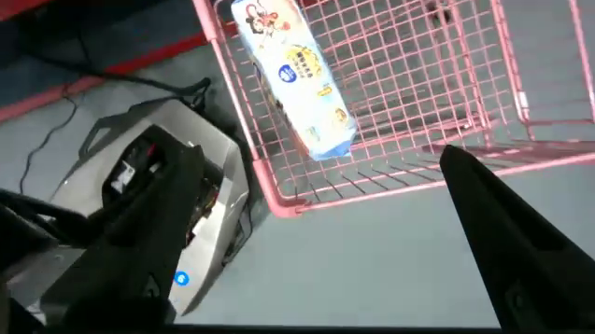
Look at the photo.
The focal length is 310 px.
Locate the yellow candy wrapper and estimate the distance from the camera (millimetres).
yellow candy wrapper not found
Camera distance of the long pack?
371 mm
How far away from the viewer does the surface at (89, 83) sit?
1051 mm
